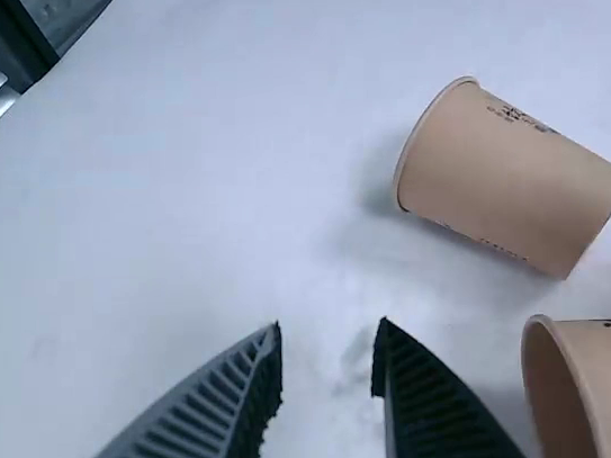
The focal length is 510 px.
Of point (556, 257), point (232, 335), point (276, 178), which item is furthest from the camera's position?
point (276, 178)

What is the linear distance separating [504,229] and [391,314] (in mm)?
63

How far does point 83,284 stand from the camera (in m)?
0.285

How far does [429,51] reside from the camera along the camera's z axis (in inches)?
13.51

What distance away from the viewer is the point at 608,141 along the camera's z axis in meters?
0.270

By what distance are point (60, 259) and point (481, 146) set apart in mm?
239

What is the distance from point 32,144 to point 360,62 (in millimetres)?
241

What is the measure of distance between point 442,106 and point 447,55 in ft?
0.462

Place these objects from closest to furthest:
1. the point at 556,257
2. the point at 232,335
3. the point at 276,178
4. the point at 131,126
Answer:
the point at 556,257
the point at 232,335
the point at 276,178
the point at 131,126

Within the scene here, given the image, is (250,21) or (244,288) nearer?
(244,288)

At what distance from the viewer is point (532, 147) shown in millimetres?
206

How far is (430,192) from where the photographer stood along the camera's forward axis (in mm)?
222

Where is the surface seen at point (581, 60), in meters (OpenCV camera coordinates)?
(0.167, -0.102, 0.311)

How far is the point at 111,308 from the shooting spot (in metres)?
0.271

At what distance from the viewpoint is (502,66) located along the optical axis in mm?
320

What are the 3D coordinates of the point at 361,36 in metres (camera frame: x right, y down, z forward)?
(0.040, -0.137, 0.367)

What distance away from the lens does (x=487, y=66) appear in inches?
12.70

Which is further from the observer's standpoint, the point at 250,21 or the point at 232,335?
the point at 250,21

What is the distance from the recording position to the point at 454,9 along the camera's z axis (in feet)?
1.195

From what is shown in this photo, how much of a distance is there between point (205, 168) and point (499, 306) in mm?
189

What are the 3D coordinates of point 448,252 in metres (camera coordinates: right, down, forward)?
(0.070, 0.012, 0.248)

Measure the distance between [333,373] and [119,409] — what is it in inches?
4.01

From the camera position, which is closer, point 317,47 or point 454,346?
point 454,346
